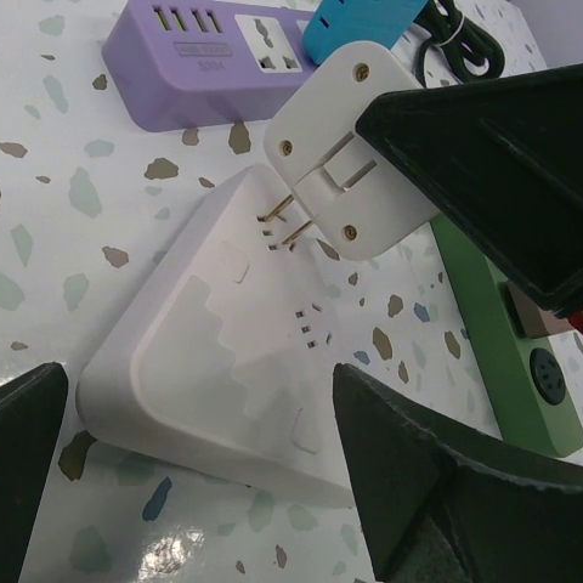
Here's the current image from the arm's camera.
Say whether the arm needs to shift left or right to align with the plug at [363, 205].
Right
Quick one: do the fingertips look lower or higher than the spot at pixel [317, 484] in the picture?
Higher
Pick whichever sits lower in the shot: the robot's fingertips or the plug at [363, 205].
The robot's fingertips
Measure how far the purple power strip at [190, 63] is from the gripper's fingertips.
About 0.137 m
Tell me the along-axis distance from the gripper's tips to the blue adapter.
About 0.174 m
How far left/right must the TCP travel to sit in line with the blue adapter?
0.068 m right
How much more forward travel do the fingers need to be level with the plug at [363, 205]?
About 0.052 m
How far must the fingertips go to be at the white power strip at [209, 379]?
About 0.005 m
